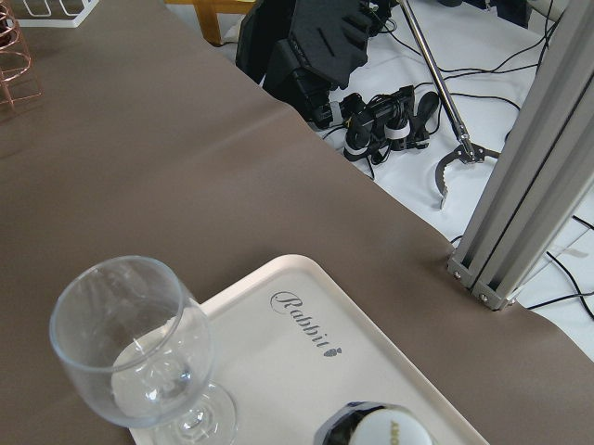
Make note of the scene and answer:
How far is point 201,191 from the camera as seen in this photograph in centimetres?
53.1

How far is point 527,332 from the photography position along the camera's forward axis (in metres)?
0.40

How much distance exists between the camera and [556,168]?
296mm

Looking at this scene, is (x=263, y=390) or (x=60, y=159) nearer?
(x=263, y=390)

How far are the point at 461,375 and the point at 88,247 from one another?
40.6 centimetres

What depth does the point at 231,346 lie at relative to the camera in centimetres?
40.0

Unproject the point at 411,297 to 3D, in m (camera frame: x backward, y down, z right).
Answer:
(-0.430, 0.076, 0.114)

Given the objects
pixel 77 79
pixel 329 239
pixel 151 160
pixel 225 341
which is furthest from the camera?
pixel 77 79

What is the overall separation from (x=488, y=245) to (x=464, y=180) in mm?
321

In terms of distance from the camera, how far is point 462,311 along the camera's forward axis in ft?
1.37

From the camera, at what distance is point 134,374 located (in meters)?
0.20

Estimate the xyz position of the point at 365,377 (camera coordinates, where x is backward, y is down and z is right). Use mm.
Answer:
(-378, 138, 59)

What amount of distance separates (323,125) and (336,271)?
1.250ft

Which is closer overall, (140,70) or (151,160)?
(151,160)

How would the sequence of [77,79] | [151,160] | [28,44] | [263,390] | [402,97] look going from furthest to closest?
[28,44]
[77,79]
[402,97]
[151,160]
[263,390]

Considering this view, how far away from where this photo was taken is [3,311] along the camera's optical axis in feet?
1.41

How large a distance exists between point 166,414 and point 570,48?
30.9 cm

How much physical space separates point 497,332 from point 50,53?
0.82 metres

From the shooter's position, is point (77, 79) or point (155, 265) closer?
point (155, 265)

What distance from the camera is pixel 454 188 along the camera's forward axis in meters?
0.67

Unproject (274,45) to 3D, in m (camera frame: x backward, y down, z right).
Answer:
(-0.681, -0.278, -0.038)

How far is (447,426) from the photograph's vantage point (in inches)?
13.80

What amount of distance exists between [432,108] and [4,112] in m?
0.69
